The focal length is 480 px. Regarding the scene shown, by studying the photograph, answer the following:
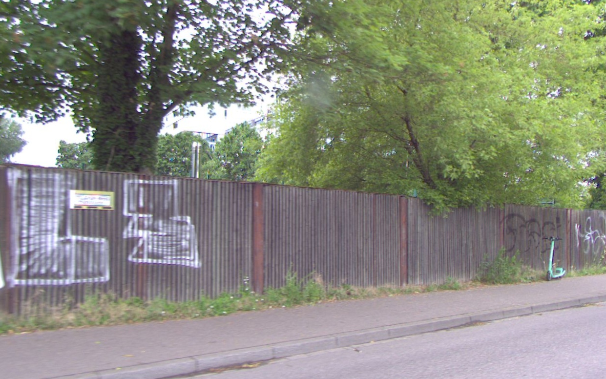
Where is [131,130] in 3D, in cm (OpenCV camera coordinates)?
(-288, -95, 792)

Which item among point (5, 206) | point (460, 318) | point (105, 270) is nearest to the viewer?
point (5, 206)

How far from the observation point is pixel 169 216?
7397mm

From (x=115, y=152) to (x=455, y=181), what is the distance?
8090 mm

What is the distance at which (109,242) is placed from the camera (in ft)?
22.2

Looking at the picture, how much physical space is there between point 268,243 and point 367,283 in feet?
8.42

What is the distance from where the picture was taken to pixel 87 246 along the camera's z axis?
657cm

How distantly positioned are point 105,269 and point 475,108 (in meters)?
6.55

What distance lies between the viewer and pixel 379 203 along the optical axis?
10.6 meters

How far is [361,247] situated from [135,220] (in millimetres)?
4981

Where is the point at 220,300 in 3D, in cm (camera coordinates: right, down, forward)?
(-129, 168, 739)

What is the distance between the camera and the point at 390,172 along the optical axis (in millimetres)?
11373

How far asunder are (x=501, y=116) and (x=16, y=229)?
9.64 m

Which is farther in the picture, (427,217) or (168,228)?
(427,217)

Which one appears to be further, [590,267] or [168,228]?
[590,267]

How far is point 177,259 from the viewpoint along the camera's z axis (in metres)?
7.48

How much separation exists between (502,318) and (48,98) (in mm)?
9075

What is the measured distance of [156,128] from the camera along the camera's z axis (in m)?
8.00

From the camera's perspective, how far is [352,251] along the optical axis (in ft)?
32.7

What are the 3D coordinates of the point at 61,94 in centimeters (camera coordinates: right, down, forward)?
(-460, -174, 897)

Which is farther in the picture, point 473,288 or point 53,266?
point 473,288

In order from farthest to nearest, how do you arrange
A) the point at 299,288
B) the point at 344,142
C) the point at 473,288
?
the point at 344,142 → the point at 473,288 → the point at 299,288

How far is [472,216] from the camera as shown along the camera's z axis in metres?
12.9
